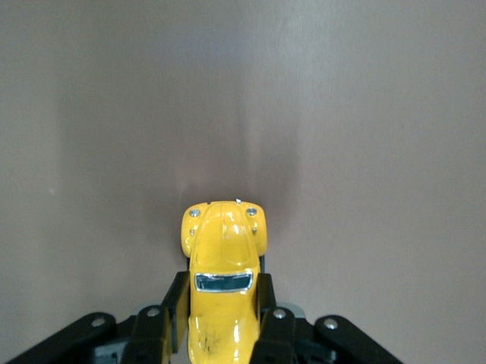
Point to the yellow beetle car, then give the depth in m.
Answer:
[220, 289], 0.143 m

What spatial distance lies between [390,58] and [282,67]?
6.3 centimetres

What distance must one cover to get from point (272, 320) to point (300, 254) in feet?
0.23

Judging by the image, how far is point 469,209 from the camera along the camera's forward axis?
17.7cm

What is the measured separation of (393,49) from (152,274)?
195 mm

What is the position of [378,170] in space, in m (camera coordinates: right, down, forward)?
(0.079, -0.007, 0.174)

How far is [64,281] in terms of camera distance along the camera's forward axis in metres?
0.18

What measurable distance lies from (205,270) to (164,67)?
115mm

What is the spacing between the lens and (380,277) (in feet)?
0.59

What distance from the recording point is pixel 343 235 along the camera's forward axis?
177mm

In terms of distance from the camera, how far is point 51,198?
0.17 m

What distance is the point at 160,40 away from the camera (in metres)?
0.17

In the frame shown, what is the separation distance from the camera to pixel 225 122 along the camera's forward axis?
170 mm

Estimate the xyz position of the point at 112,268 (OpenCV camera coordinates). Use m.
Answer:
(-0.080, 0.052, 0.177)

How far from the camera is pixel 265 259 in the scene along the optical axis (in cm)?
17.8
